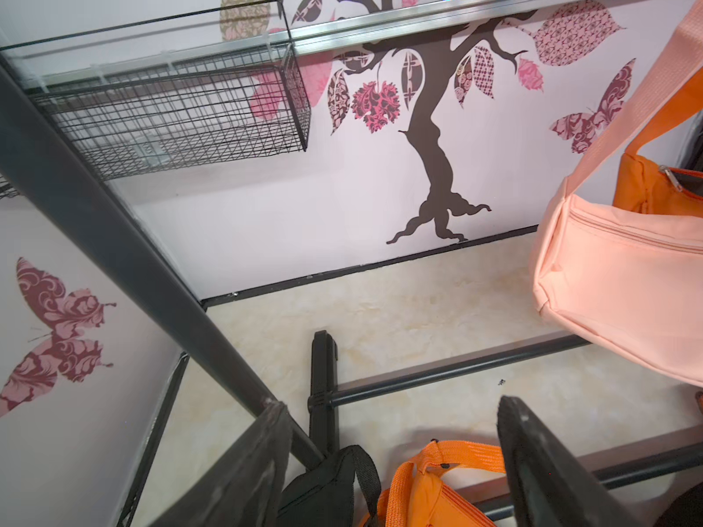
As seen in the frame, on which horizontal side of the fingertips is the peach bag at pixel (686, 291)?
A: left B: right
B
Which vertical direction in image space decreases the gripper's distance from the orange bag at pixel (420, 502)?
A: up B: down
B
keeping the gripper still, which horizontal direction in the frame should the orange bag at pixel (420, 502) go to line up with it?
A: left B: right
A
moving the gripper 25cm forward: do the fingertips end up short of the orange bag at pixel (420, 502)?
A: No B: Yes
A
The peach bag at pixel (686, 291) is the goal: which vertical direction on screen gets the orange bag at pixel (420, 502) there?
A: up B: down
A
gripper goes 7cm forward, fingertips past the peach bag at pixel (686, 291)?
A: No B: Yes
A
